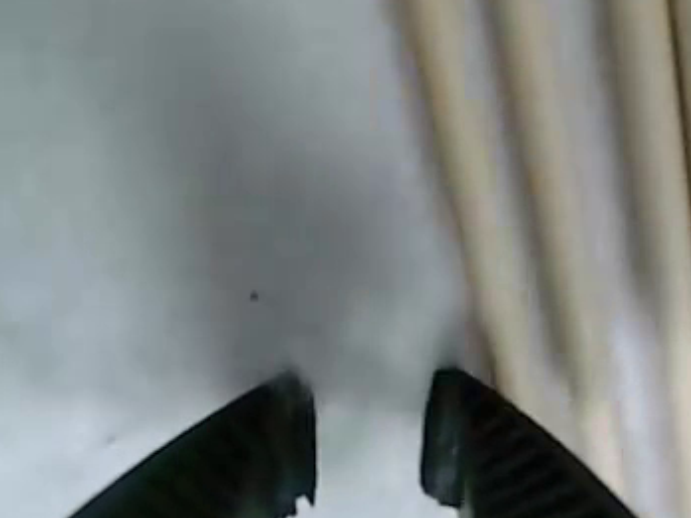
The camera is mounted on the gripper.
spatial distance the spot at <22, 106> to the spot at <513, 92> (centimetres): 7
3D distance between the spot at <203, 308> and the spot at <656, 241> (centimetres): 7
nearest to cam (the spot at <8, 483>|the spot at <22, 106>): spot at <22, 106>
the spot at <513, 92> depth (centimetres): 13
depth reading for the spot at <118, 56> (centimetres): 12
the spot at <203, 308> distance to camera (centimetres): 14
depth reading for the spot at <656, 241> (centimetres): 14
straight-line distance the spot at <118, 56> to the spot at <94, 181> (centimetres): 2
